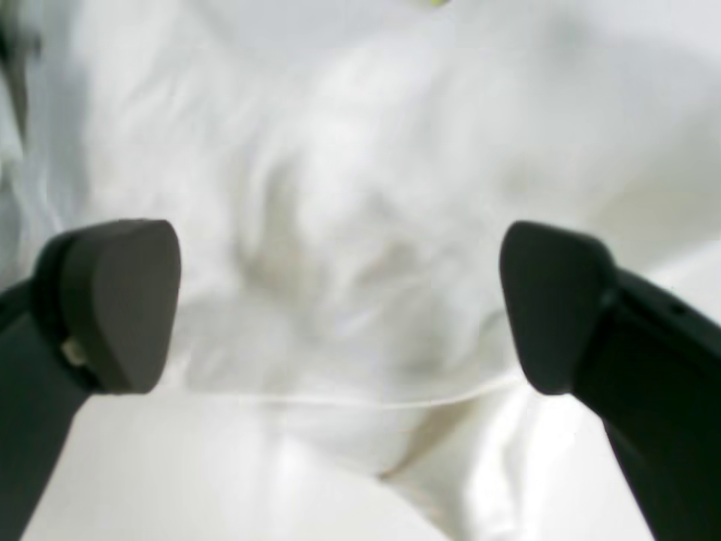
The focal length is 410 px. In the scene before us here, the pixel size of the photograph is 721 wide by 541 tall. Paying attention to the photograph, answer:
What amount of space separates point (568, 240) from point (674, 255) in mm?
143

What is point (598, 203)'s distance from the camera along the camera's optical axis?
0.182 m

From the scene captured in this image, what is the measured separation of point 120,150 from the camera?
0.621ft

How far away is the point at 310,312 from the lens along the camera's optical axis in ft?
0.628

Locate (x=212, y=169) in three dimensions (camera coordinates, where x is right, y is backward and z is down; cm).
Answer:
(-6.9, -18.8, -4.7)

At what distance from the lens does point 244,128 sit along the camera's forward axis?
0.610 feet

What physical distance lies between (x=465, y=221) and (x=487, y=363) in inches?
2.61

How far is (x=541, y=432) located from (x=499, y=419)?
19 millimetres

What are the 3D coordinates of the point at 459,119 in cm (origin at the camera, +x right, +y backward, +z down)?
(4.2, -18.0, -6.5)

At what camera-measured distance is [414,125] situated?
181 mm

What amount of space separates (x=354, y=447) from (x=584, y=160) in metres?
0.164

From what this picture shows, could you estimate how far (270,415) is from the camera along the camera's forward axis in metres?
0.196

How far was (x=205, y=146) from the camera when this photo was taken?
18.8cm

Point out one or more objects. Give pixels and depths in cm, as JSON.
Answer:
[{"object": "shirt", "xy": [380, 188], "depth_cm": 18.1}]

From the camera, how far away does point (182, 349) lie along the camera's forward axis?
0.197 meters
